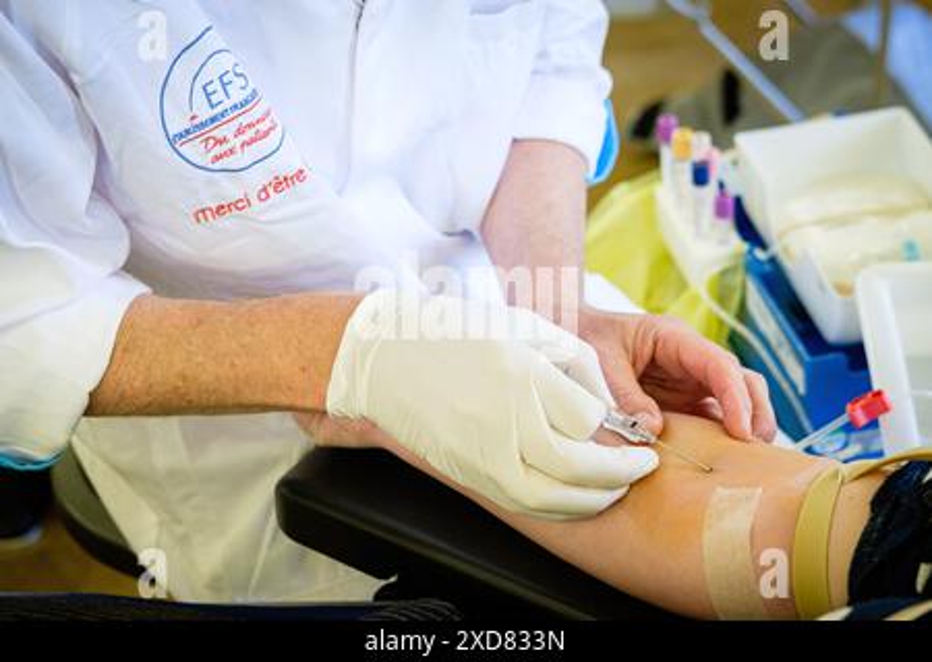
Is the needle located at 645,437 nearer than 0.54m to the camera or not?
no
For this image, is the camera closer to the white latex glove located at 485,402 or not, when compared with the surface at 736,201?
yes
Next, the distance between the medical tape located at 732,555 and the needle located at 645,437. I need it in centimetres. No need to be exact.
roughly 9cm
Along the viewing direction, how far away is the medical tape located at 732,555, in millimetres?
Approximately 909mm.
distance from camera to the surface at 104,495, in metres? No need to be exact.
Its depth is about 1.15m.
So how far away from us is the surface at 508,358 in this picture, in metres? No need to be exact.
Around 0.90m.
